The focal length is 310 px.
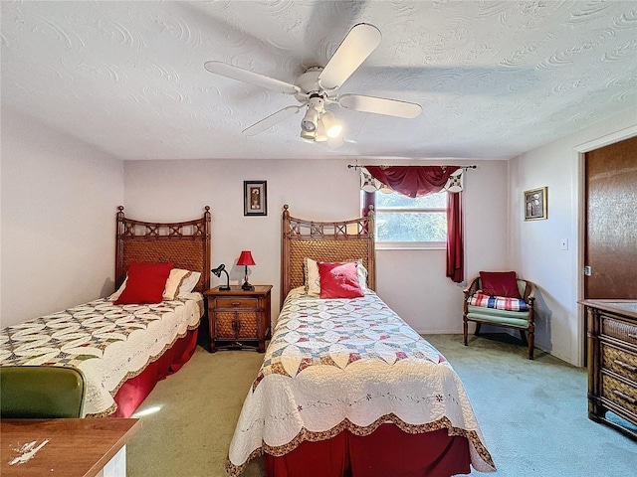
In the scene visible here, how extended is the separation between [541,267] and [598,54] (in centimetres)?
243

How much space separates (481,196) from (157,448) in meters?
4.30

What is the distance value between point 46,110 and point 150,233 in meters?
1.77

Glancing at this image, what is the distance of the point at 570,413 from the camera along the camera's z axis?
88.4 inches

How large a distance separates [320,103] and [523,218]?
10.7ft

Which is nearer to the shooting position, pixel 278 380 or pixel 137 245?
pixel 278 380

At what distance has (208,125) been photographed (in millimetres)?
2846

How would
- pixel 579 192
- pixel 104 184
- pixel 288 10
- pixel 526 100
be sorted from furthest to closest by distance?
pixel 104 184, pixel 579 192, pixel 526 100, pixel 288 10

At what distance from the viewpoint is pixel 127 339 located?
223cm

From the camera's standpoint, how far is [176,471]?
1700 millimetres

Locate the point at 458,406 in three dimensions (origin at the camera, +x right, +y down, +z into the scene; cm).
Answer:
(74, 89, 161)

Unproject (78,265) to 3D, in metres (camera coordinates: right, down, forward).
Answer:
(-2.56, 0.29, 3.25)

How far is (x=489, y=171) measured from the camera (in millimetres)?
4098

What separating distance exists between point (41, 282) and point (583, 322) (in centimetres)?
518

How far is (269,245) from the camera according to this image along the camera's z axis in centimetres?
400

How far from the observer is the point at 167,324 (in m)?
2.81

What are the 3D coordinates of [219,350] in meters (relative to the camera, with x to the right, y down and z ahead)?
(-1.14, 1.29, 3.51)

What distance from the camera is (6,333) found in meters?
2.22

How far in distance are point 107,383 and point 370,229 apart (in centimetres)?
305

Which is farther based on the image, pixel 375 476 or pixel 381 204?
pixel 381 204

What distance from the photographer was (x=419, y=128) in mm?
2975

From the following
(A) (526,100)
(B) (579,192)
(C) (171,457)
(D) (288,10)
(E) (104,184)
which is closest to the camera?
(D) (288,10)
